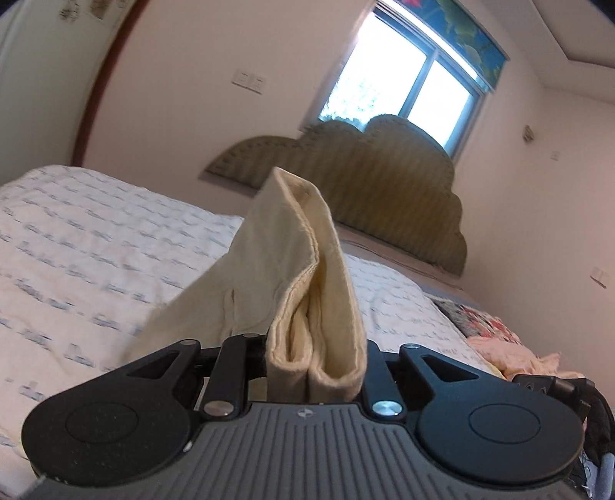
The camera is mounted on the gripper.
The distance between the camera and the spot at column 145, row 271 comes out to 0.42 m.
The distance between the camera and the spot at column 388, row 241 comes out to 1.89 m.
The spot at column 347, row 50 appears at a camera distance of 1.34 m.
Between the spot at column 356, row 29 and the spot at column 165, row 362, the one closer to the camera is the spot at column 165, row 362.
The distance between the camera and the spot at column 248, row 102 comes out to 1.34 m.
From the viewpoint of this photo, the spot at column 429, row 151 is 1.68 m away.
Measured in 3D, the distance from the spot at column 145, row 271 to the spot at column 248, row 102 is 1.25 m.
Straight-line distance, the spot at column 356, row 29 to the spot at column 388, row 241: 1.42 m.
